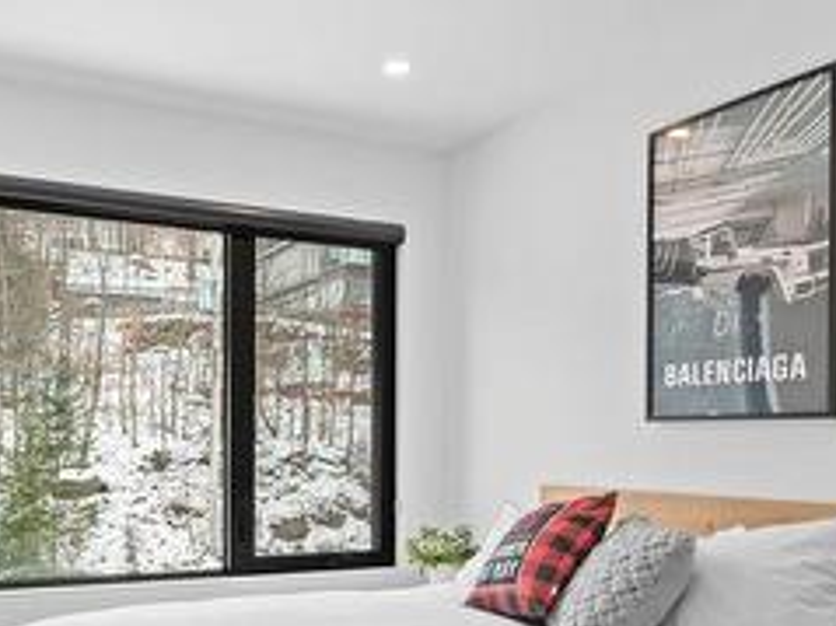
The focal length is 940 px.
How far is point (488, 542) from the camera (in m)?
2.98
